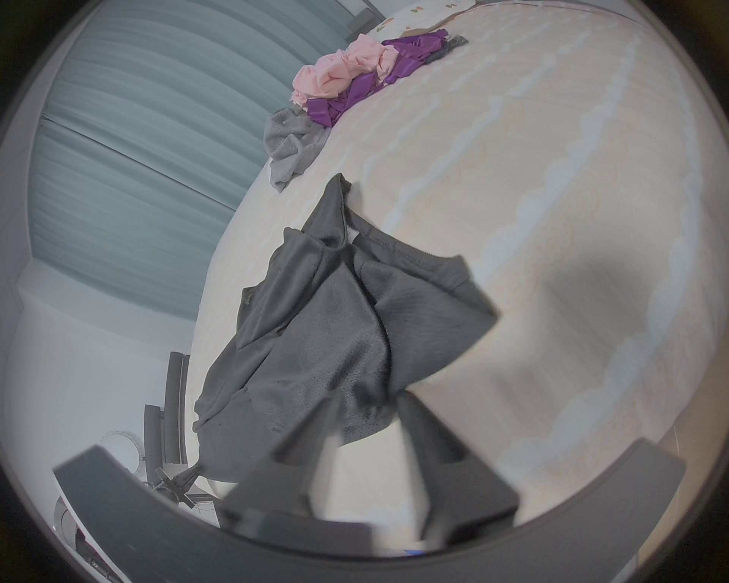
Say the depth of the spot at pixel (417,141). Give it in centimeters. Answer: 14.8 centimeters
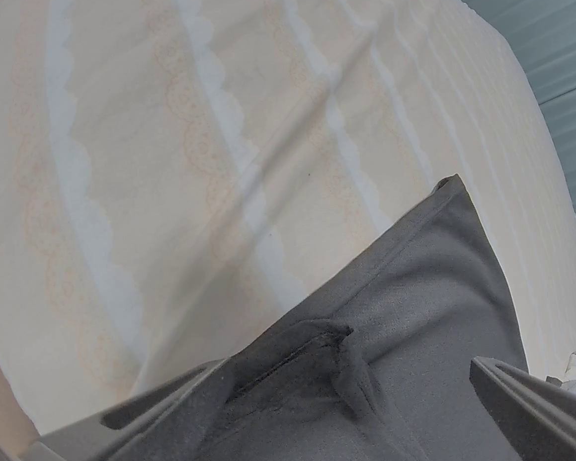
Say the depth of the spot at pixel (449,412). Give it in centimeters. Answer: 14.9 centimeters
